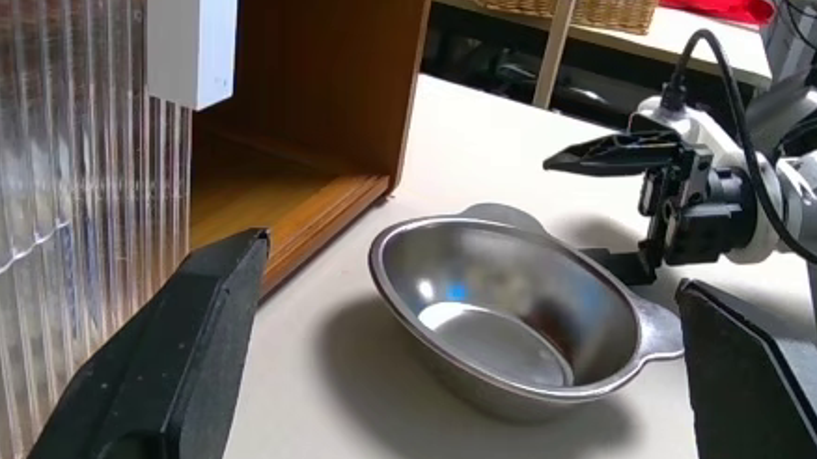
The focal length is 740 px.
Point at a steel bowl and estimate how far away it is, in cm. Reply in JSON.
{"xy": [532, 331], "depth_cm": 39.6}
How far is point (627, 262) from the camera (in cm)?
46.5
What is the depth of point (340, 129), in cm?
47.5
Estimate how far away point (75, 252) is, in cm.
21.3
